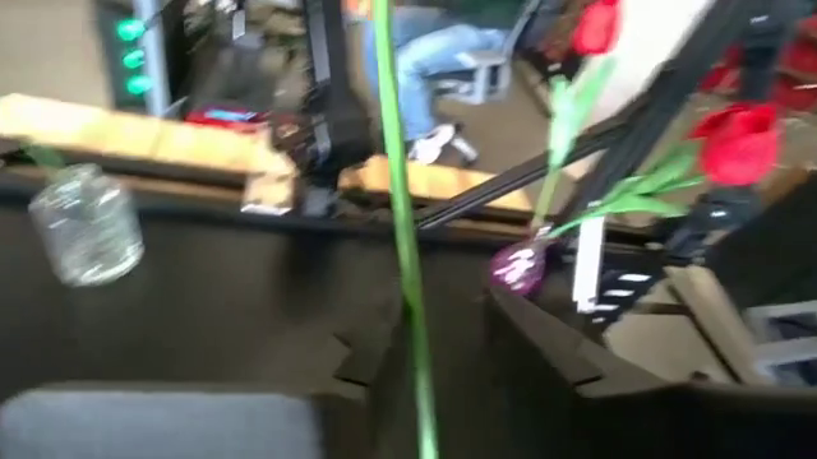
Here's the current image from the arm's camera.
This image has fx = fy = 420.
To touch the flower @ (738, 133), would the camera have to travel farther than the purple vase is from it?
=> no
Comparing closeness to the camera, which of these claims is a mistake: the flower @ (738, 133) is nearer or the purple vase is nearer?
=> the purple vase is nearer
If a vertical line swept across the image from right to left, which would it hit last: the purple vase or the flower @ (738, 133)?
=> the purple vase
The arm nudges the purple vase directly toward the flower @ (738, 133). In which image direction does the purple vase move, left or right?
=> right
